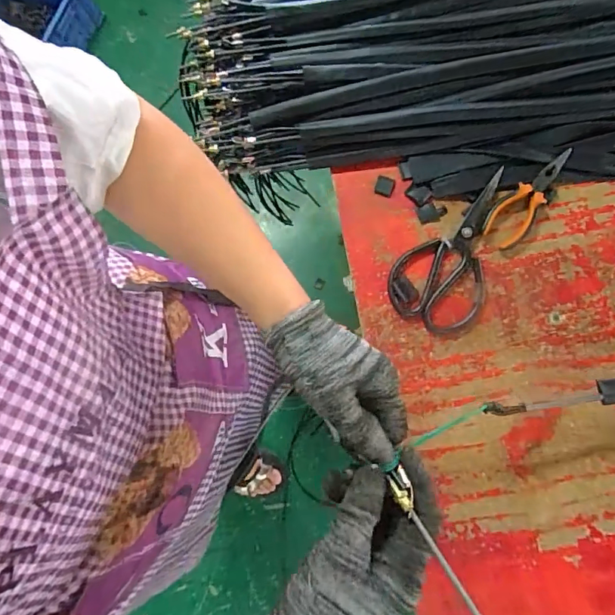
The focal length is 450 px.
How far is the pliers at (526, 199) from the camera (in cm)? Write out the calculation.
Edge pixels: (571, 147), (486, 249)
Physical size across the view ~ 16.9 cm
Size in the image = sqrt((571 - 486)**2 + (249 - 147)**2) = 133 px
Depth = focal length * physical size / size in the image = 450 * 16.9 / 133 = 57.2 cm
